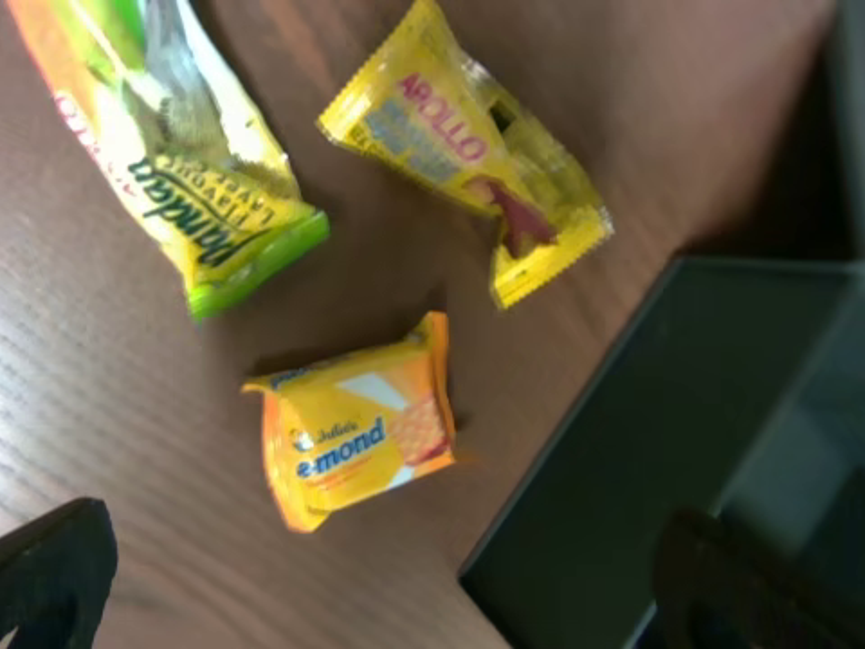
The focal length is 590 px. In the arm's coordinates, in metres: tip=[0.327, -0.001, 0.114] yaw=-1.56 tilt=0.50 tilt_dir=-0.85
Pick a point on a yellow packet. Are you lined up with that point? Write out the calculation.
Yellow packet: pixel (357, 408)
Going straight down, the gripper lands at: (249, 383)
Gap right in the picture ≈ 0.034 m
Gap up in the picture ≈ -0.008 m
Picture right, in the arm's axes = (cos(yaw), sin(yaw)) = (cos(-1.56), sin(-1.56)) = (0.011, -1.000)
Picture up, in the arm's axes = (-sin(yaw), cos(yaw)) = (1.000, 0.011)
Move = gap right × picture right + gap up × picture up = 0.034 × (0.011, -1.000) + (-0.008) × (1.000, 0.011) = (-0.008, -0.034) m
Goal = tip + move = (0.327, -0.001) + (-0.008, -0.034) = (0.319, -0.035) m
Distance to move = √((-0.008)² + (-0.034)²) = 0.035 m
Lined up (within 0.02 m)? 0.035 ≥ 0.02, so no
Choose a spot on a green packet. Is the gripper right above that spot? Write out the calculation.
Green packet: pixel (161, 114)
Going straight down, the gripper lands at: (249, 383)
Gap right in the picture ≈ -0.026 m
Gap up in the picture ≈ 0.082 m
Picture right, in the arm's axes = (cos(yaw), sin(yaw)) = (cos(-1.56), sin(-1.56)) = (0.011, -1.000)
Picture up, in the arm's axes = (-sin(yaw), cos(yaw)) = (1.000, 0.011)
Move = gap right × picture right + gap up × picture up = -0.026 × (0.011, -1.000) + 0.082 × (1.000, 0.011) = (0.082, 0.027) m
Goal = tip + move = (0.327, -0.001) + (0.082, 0.027) = (0.409, 0.026) m
Distance to move = √(0.082² + 0.027²) = 0.086 m
Lined up (within 0.02 m)? 0.086 ≥ 0.02, so no
